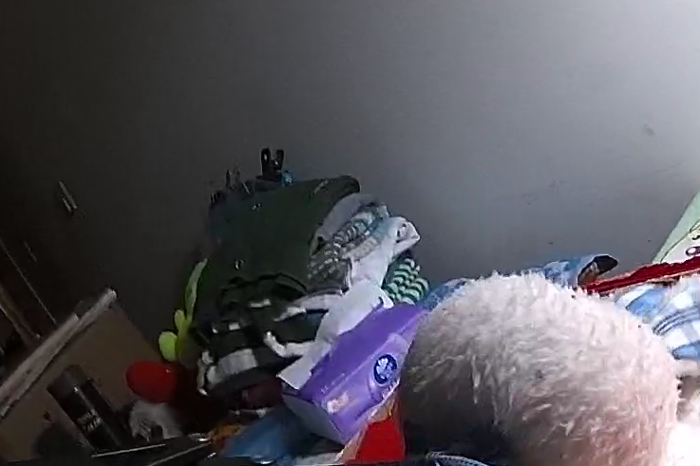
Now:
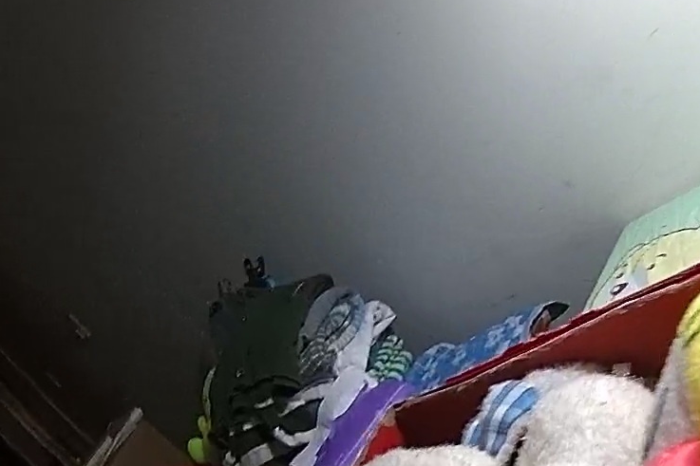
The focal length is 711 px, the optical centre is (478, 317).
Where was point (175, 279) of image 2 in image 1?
[181, 160]
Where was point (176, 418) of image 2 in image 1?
[152, 306]
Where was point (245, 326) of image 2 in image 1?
[254, 216]
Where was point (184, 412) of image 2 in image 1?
[163, 301]
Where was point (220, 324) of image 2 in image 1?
[221, 215]
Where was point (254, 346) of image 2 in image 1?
[261, 239]
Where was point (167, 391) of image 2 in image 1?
[149, 276]
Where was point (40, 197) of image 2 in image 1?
[56, 51]
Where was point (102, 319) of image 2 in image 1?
[93, 192]
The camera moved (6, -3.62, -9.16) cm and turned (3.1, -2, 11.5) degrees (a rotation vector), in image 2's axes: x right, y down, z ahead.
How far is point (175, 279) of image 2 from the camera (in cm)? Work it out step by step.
In image 1: (181, 160)
Lens distortion: too large to triangulate
Depth by eye ≈ 129.0 cm
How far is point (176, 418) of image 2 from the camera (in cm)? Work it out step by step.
In image 1: (152, 306)
Lens distortion: too large to triangulate
Depth by eye ≈ 173.1 cm
